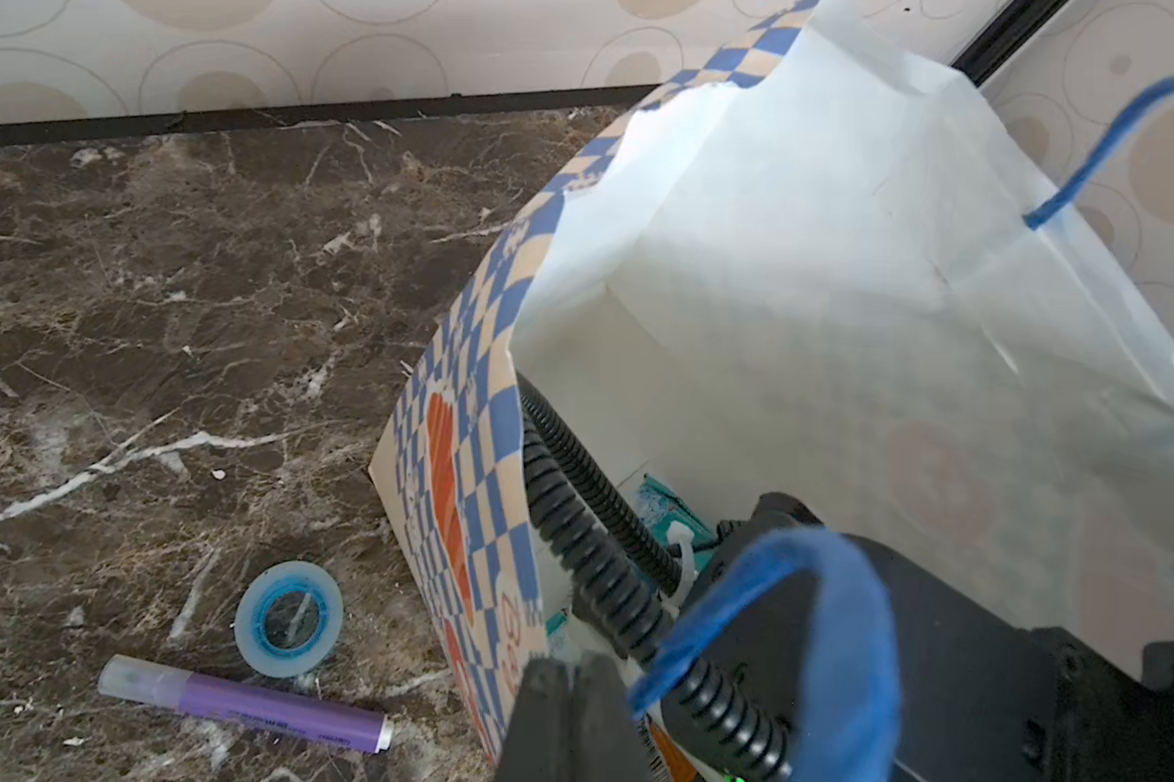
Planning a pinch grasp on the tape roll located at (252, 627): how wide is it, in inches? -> About 2.0 in across.
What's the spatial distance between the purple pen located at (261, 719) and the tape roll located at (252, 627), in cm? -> Just about 3.8 cm.
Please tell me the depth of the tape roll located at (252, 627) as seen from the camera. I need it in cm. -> It's about 32.0 cm away.
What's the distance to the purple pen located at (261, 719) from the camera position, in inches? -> Its depth is about 12.2 in.
